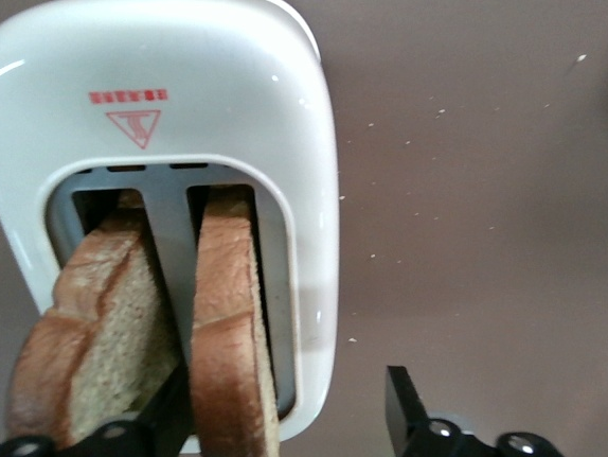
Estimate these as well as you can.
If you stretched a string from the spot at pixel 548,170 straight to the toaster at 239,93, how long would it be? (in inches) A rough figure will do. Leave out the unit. 12
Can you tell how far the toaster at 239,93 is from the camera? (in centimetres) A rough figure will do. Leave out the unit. 13
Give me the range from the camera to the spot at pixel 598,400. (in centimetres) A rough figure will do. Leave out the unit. 48
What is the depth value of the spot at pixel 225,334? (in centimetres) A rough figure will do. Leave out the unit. 12
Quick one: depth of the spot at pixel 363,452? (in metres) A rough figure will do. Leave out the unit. 0.51
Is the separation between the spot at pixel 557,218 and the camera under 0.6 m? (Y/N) Y.
